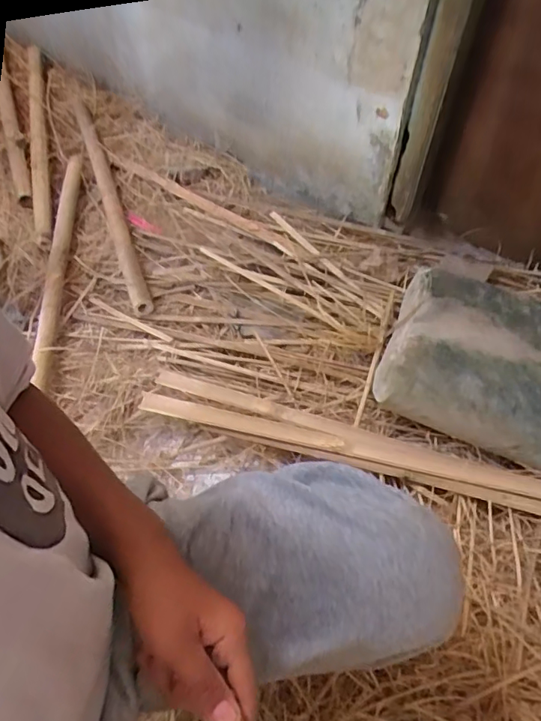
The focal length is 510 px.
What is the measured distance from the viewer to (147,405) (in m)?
0.880

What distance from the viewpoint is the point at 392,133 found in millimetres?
933

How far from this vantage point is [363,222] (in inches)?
45.06

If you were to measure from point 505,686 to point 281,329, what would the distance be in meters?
0.658

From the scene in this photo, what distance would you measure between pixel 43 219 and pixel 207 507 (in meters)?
0.927

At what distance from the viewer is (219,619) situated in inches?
14.39

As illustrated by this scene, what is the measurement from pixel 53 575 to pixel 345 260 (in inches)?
36.07

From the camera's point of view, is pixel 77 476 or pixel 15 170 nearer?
pixel 77 476

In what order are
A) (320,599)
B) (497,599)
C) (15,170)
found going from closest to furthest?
(320,599) < (497,599) < (15,170)

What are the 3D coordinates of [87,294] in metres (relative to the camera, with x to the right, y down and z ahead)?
(-0.378, -0.135, 1.048)

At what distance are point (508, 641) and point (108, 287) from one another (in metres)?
0.912

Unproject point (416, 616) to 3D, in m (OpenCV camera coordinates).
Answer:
(0.109, 0.191, 0.378)

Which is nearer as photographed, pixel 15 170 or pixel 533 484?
pixel 533 484

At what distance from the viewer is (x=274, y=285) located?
103.4 centimetres

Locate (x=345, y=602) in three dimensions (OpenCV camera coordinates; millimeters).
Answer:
(57, 183, 385)

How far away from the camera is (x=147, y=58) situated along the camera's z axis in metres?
1.220

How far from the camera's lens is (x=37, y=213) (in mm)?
1136

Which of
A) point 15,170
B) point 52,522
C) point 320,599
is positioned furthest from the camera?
point 15,170

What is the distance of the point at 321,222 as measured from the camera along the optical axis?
1.174 meters

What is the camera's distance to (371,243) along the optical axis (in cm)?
110.8

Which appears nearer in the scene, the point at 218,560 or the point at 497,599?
the point at 218,560

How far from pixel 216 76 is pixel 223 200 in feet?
0.865

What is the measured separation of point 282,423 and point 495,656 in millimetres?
437
